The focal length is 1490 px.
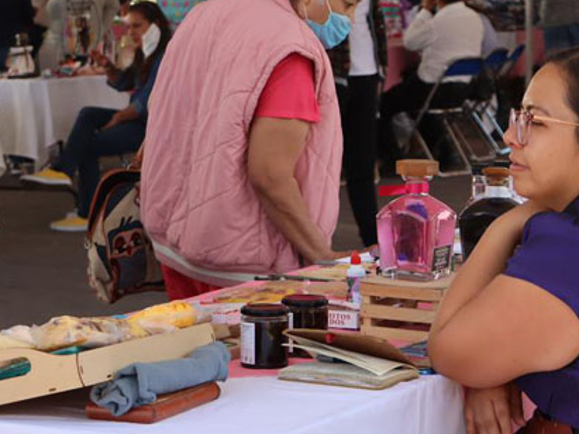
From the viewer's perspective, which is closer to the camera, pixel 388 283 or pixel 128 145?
pixel 388 283

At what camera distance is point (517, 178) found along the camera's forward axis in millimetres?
2303

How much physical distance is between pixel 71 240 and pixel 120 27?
4.67 ft

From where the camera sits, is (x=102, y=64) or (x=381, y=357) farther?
(x=102, y=64)

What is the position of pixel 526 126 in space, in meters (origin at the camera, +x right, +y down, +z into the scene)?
(0.36, -0.14, 2.29)

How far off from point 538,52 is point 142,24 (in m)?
4.98

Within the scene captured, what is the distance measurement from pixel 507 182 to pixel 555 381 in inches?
34.3

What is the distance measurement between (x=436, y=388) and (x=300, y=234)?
1.14 m

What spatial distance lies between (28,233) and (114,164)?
3035mm

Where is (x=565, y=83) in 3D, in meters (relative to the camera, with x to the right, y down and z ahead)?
(0.41, -0.20, 2.25)

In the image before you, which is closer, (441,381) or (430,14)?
(441,381)

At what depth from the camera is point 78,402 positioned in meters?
2.05

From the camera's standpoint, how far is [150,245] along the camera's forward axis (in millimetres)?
3620

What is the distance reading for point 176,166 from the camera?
3.43m

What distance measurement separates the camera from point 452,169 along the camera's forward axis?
985cm

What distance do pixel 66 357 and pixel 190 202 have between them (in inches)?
55.7

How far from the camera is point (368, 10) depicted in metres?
7.26

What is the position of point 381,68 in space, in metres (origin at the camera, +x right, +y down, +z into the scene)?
(0.44, -0.71, 7.20)

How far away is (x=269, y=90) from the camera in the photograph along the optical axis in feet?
10.7

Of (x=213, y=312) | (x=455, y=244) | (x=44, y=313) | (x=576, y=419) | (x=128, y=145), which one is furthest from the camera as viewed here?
(x=128, y=145)

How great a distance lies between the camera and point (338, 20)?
12.4ft

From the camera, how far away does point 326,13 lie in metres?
3.40

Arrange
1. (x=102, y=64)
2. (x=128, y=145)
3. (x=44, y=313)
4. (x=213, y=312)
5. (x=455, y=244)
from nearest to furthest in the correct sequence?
(x=213, y=312) → (x=455, y=244) → (x=44, y=313) → (x=128, y=145) → (x=102, y=64)
